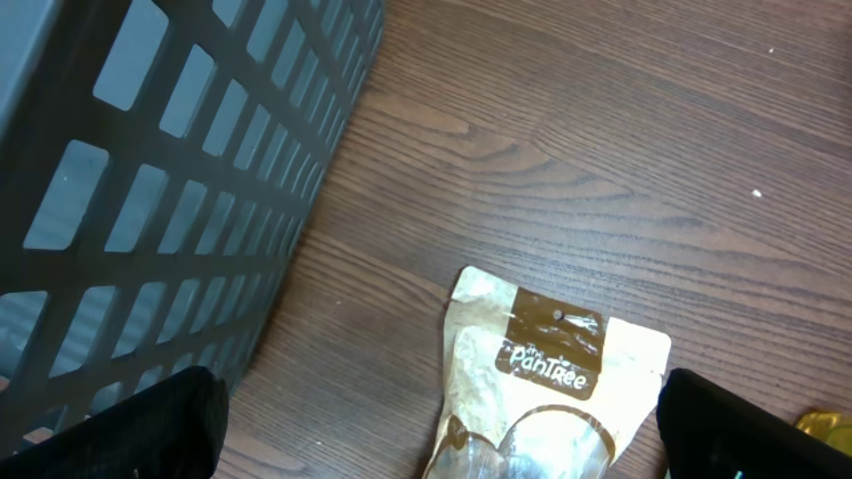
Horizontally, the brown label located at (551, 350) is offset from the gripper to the right.
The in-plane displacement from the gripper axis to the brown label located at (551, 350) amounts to 87 mm right and 130 mm down.
